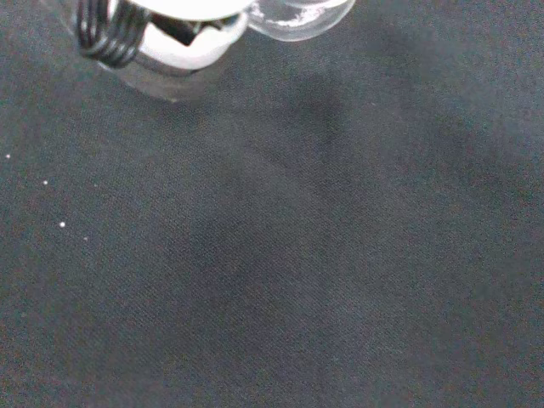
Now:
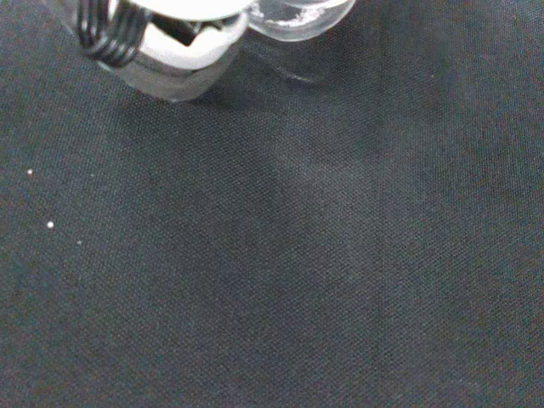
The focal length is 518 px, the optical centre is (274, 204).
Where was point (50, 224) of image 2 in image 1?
[62, 224]
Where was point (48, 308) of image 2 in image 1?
[61, 290]
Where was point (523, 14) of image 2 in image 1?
[453, 50]
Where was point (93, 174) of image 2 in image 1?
[95, 184]
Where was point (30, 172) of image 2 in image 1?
[45, 182]
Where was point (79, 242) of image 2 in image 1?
[85, 238]
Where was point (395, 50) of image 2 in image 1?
[344, 82]
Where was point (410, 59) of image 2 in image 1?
[356, 89]
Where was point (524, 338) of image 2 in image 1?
[439, 315]
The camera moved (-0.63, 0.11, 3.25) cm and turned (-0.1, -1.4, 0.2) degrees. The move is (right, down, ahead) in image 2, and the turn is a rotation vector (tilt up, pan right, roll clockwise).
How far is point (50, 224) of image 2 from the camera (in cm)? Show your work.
Match in image 1: (62, 224)
Lens distortion: small
Corrected for the turn = (62, 224) rotated by (0.1, 1.4, -0.2) degrees = (77, 224)
Shift in x = 77 - 50 = 27 px
Pixels from centre = 77 - 274 = -197 px
Depth = (focal length * move right - pixels from centre * move ahead) / shift = (518 * (-0.63) - (-197) * 3.25) / 27 = (-326.34 - (-640.25)) / 27 = 313.91 / 27 = 11.6 cm
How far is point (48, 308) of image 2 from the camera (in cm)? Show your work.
Match in image 1: (61, 290)
Lens distortion: small
Corrected for the turn = (61, 290) rotated by (0.1, 1.4, -0.2) degrees = (76, 289)
Shift in x = 76 - 48 = 28 px
Pixels from centre = 76 - 274 = -198 px
Depth = (focal length * move right - pixels from centre * move ahead) / shift = (518 * (-0.63) - (-198) * 3.25) / 28 = (-326.34 - (-643.5)) / 28 = 317.16 / 28 = 11.3 cm
